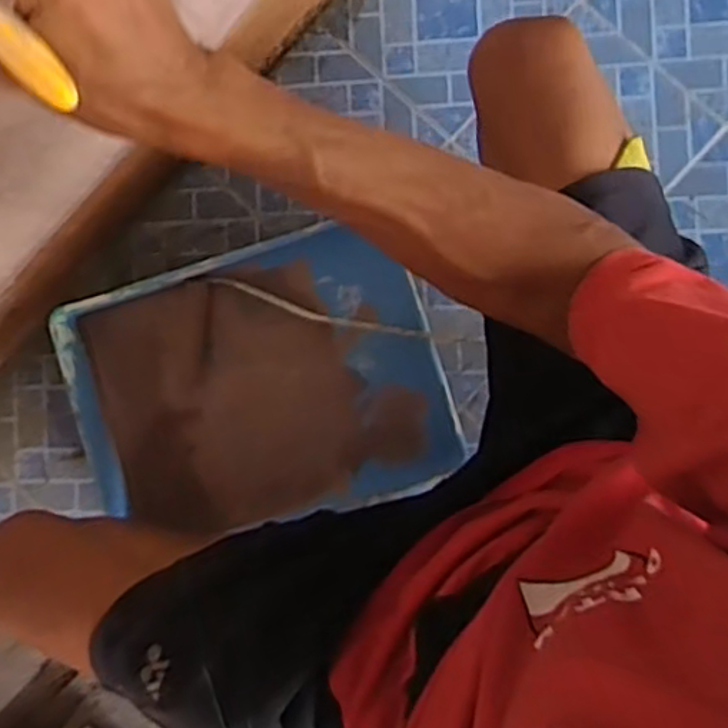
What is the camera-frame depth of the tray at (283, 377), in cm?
86.3
